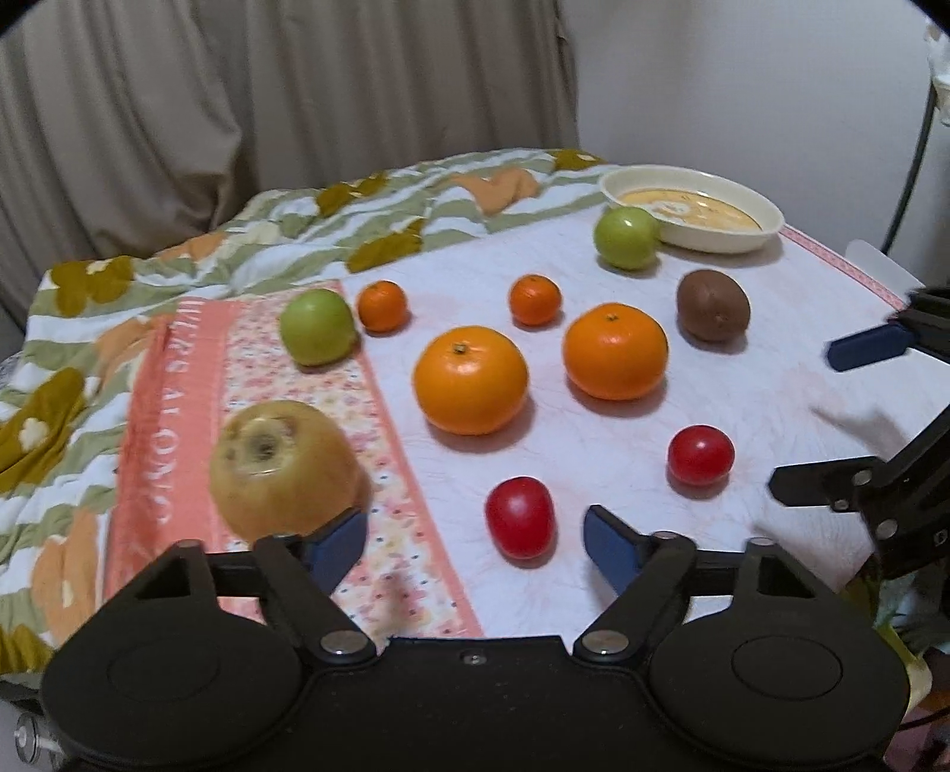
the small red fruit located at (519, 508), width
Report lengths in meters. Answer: ~0.028 meters
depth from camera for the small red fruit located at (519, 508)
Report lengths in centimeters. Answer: ~17.7 centimeters
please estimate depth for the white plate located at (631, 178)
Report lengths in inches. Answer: ~17.0 inches
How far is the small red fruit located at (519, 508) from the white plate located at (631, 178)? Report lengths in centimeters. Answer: ~43.0 centimeters
